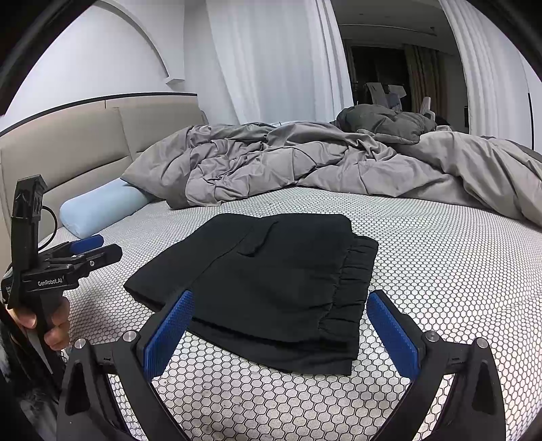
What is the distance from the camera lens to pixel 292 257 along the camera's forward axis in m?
0.272

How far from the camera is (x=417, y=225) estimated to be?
0.374 m

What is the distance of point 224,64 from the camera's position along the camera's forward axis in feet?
5.285

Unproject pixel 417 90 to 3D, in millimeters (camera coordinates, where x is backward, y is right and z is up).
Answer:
(-2349, 2401, 2434)

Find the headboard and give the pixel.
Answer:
(85, 142)

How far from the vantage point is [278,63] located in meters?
1.605

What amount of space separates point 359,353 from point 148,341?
0.605 ft

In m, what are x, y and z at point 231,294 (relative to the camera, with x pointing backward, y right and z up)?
(-0.227, -0.053, -0.071)

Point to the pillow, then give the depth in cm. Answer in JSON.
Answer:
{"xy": [102, 210], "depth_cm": 61.0}

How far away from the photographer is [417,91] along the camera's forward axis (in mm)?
2369

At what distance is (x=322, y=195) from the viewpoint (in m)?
0.604

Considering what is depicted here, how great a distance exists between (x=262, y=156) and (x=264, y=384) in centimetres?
73.9

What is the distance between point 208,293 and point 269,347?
9.8 centimetres

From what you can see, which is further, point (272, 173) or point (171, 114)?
point (171, 114)

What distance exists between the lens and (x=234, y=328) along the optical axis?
19.0 centimetres

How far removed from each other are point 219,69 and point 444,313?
8.313ft

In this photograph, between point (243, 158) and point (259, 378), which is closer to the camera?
point (259, 378)

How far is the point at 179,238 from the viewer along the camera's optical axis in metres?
0.461

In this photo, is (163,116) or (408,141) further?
(163,116)
